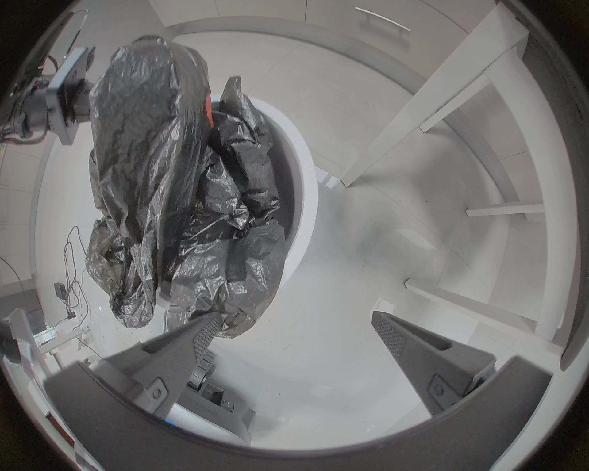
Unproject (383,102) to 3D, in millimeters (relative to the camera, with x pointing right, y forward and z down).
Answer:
(284, 369, -421)

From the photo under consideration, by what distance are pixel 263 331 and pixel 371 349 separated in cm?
33.5

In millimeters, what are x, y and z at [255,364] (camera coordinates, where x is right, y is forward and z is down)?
(-116, 386, 381)

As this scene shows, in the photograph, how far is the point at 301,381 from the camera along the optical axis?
39.5cm

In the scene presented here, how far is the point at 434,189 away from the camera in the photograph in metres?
0.379

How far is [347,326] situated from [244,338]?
28.4cm

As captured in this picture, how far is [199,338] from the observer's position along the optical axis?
0.064 m

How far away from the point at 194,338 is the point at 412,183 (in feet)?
1.766

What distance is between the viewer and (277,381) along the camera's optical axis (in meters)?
0.392

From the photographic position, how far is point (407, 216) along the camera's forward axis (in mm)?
380

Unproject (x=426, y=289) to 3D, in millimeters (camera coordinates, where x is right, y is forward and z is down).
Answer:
(325, 308, 133)

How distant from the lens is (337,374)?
0.398 meters

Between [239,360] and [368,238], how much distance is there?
1.652ft

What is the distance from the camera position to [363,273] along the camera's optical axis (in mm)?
384

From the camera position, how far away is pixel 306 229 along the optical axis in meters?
0.126

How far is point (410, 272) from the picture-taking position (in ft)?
1.272

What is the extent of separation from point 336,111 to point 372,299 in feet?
1.733

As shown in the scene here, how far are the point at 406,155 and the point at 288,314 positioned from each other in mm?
554
